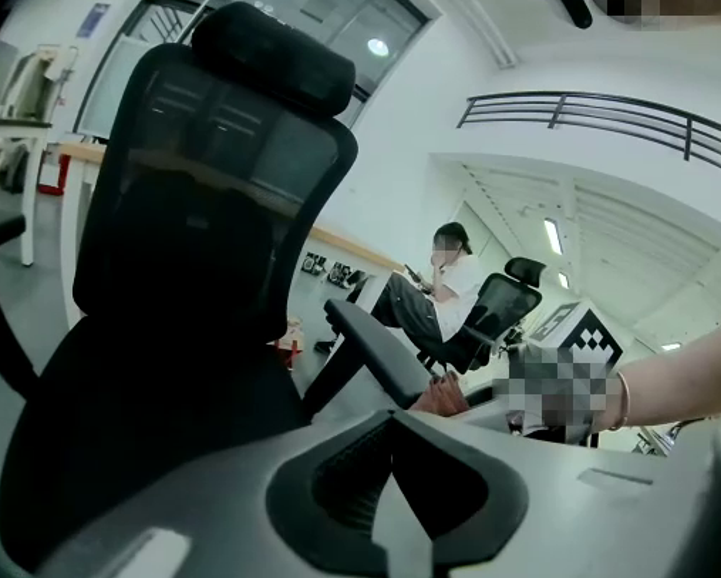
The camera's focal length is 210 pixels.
depth at the cloth at 437,399: 0.17 meters
point 322,158 distance from lens: 0.45 meters
point 461,308 depth value: 1.10 meters
point 475,353 distance from viewpoint: 0.99 meters
point 400,302 distance to camera: 1.18 meters
which farther point 441,143 or point 396,325: point 441,143
depth reading for point 478,345: 0.99 meters
